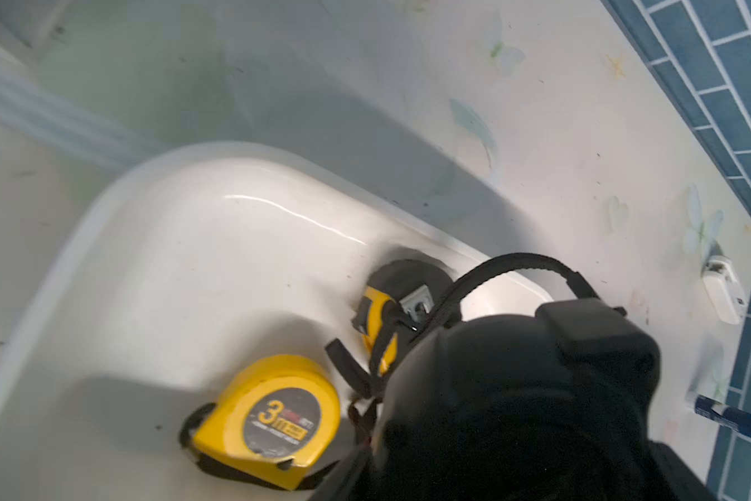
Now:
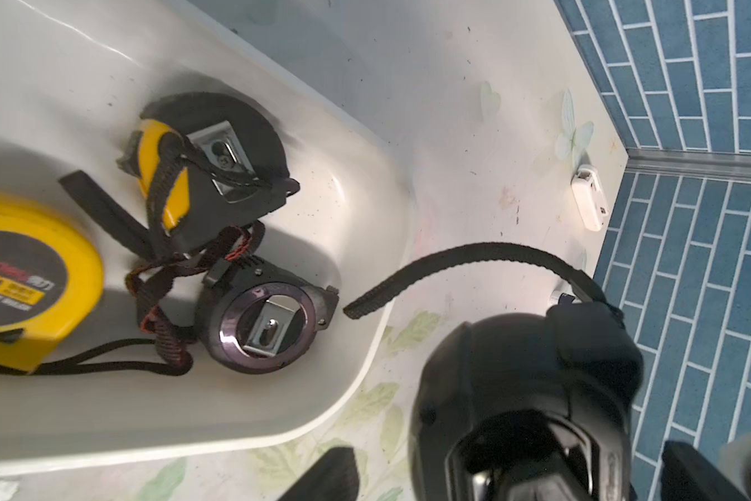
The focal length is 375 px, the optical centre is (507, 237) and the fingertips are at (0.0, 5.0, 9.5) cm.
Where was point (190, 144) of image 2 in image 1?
[402, 308]
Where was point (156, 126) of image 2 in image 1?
[380, 296]
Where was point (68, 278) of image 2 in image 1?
[321, 417]
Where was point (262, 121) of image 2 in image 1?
[445, 277]
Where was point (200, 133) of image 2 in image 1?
[408, 297]
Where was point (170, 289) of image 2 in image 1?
[376, 416]
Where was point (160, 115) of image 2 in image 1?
[384, 287]
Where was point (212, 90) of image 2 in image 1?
[411, 255]
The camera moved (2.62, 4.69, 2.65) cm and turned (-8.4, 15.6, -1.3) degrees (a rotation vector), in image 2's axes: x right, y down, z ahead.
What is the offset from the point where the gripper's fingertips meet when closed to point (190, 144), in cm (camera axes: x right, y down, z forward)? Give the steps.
Same point in image 1: (402, 308)
Lens distortion: small, but non-square pixels can throw off triangulation
Estimated depth: about 17.7 cm
Right of the camera: about -15.0 cm
Down from the camera: about -4.2 cm
From the fingertips = (right, down, depth) - fingertips = (-15.0, -4.2, 17.7) - (0.0, 5.0, 9.5) = (-15.0, -9.2, 8.2) cm
Would the fingertips close on that exact spot? no
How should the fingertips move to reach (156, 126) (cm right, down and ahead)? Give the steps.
Same point in image 1: (380, 296)
Lens distortion: small, but non-square pixels can throw off triangulation
Estimated depth: about 17.2 cm
Right of the camera: about -16.1 cm
Down from the camera: about -4.8 cm
From the fingertips = (right, down, depth) - fingertips = (-16.1, -4.8, 17.2) - (0.0, 5.0, 9.5) = (-16.1, -9.8, 7.7) cm
Would the fingertips close on that exact spot? no
